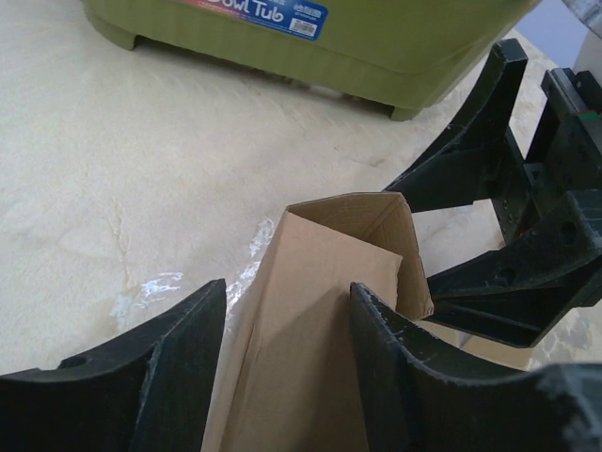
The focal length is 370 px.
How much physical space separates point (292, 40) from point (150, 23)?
0.10m

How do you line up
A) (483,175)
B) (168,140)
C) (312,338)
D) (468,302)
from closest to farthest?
(312,338), (468,302), (483,175), (168,140)

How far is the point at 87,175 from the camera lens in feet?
0.79

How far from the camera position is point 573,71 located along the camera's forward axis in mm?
160

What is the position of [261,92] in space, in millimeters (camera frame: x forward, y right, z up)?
(322, -41, 120)

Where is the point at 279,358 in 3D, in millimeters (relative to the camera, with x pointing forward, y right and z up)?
(128, -9, -45)

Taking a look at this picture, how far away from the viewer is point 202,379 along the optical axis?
0.371 feet

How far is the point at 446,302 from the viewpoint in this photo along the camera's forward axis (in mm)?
183

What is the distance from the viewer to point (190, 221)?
0.25 m

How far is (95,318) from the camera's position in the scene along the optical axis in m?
0.21

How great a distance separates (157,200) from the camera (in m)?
0.25

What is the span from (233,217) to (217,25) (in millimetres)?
139

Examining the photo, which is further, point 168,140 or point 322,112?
point 322,112

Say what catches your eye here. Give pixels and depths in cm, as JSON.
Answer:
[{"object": "blue label", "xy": [281, 14], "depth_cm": 25.3}, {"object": "green bin", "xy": [376, 52], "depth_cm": 27.8}]

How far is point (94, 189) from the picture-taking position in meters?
0.24

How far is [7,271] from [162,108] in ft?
0.50

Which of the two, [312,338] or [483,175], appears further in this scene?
[483,175]

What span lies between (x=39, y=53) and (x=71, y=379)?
30.8 centimetres
